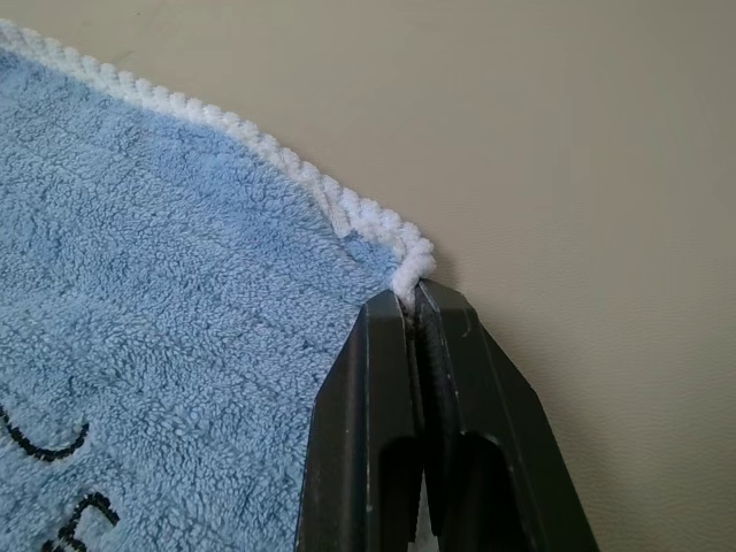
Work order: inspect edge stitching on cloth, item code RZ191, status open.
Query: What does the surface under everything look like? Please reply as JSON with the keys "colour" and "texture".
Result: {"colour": "beige", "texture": "mostly smooth"}
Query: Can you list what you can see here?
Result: I can see a fluffy cloth with a trimmed edge and stitched marks, a pair of gripper jaws holding its corner, and a plain surface underneath.
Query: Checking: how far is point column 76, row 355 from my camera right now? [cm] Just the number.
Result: 9.5
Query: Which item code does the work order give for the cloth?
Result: Item code RZ191
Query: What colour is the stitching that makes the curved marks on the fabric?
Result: The curved marks are stitched in black.
